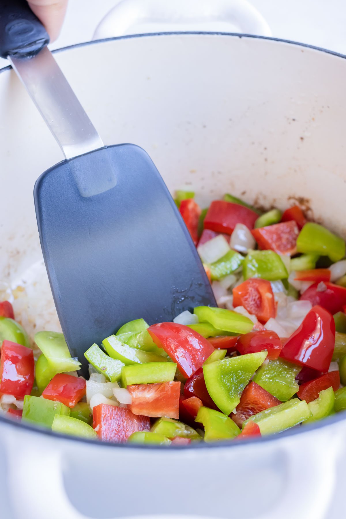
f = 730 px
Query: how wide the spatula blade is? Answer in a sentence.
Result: My estimate is 3.1 inches.
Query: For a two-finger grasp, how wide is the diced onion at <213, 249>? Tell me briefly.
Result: 0.4 inches or so.
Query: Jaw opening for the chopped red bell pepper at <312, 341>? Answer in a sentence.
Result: My estimate is 0.8 inches.
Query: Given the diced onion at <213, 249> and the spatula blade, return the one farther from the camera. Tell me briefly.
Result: Probably the diced onion.
